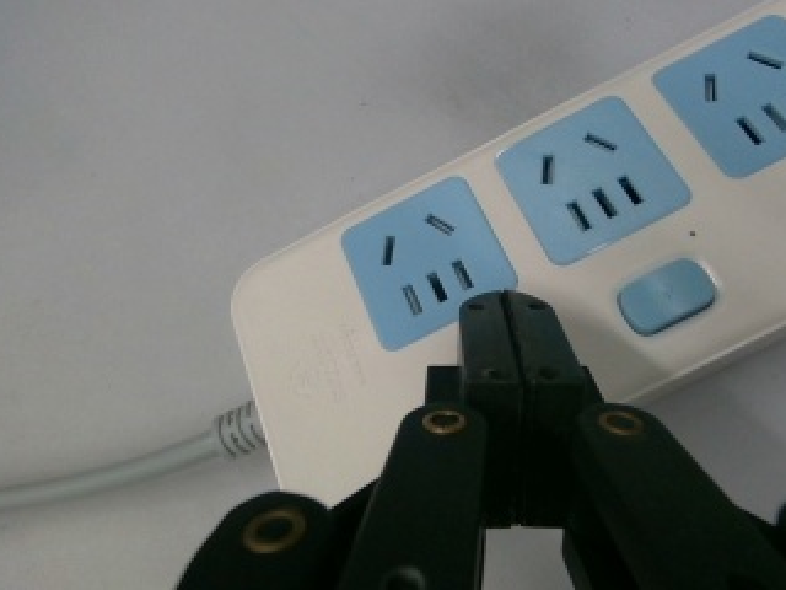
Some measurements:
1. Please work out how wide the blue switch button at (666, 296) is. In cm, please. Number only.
1.1
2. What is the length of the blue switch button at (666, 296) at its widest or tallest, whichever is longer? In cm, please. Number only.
1.9
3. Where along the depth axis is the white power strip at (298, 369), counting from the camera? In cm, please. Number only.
12.3
